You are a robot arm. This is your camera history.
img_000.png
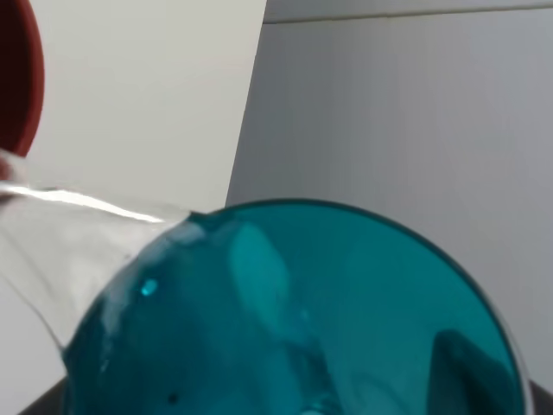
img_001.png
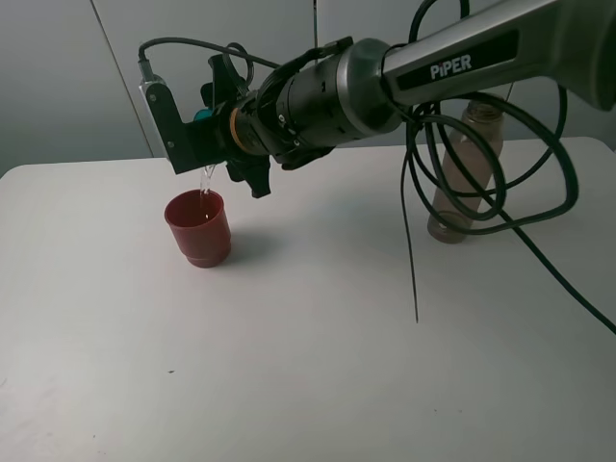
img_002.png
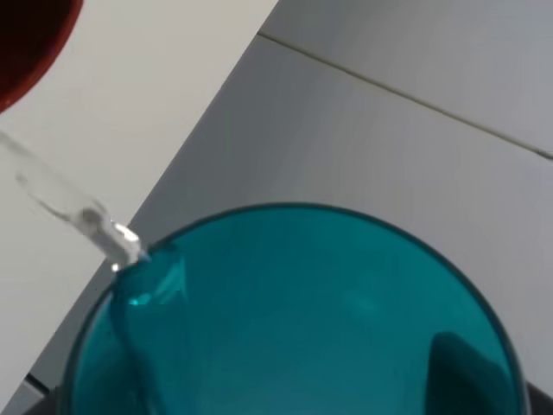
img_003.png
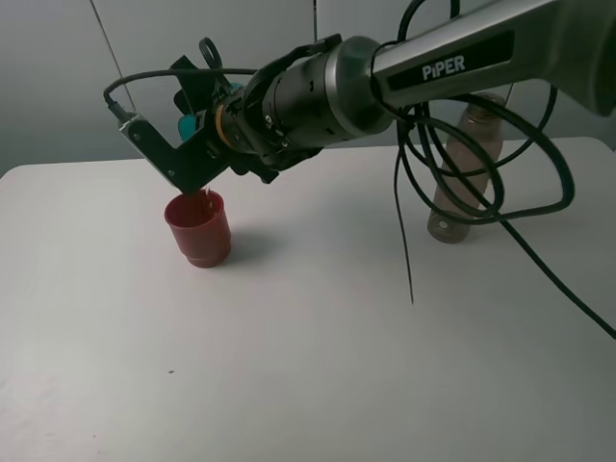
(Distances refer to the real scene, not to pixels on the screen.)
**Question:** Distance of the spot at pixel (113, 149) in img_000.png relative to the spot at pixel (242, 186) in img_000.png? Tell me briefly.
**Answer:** I get 22.3cm.

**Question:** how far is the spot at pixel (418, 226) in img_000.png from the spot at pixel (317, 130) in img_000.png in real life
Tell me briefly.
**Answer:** I get 12.3cm.

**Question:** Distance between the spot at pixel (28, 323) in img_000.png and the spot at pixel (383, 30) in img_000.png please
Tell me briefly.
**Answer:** That's roughly 35.8cm.

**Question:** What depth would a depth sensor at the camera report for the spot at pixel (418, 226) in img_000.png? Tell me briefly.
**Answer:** Estimated at 43.1cm.

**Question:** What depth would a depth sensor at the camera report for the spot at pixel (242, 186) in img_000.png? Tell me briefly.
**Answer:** Somewhere near 50.0cm.

